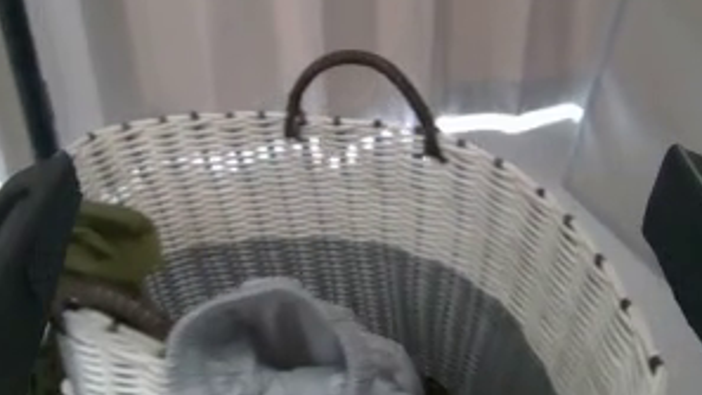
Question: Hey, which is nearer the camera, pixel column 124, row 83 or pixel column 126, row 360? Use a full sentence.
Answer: Pixel column 124, row 83 and pixel column 126, row 360 differ in depth, and the closer of them is pixel column 126, row 360.

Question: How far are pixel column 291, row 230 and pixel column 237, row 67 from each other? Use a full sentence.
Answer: The 3D distance between pixel column 291, row 230 and pixel column 237, row 67 comes to 0.72 meters.

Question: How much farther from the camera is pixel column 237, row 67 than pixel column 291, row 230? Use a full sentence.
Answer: Pixel column 237, row 67 sits deeper in the scene than pixel column 291, row 230, by 0.64 meters.

